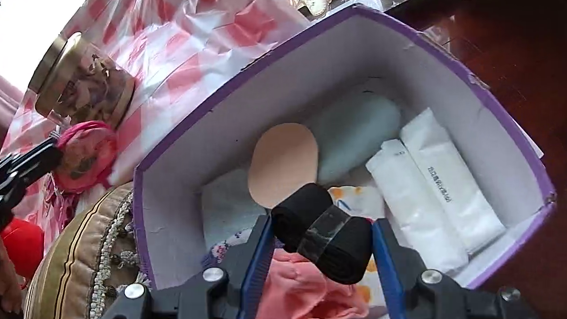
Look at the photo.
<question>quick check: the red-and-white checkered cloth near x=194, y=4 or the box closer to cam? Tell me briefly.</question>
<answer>The closer one is the box.</answer>
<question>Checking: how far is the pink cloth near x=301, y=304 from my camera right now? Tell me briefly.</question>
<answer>The camera is 8.0 in from the pink cloth near x=301, y=304.</answer>
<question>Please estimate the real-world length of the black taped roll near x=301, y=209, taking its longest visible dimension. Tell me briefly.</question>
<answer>I'd put the black taped roll near x=301, y=209 at 1.2 in.</answer>
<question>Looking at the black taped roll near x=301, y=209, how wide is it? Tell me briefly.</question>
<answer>About 0.6 in.</answer>
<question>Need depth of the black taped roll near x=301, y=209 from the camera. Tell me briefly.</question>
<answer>Roughly 4.6 in from the viewpoint.</answer>
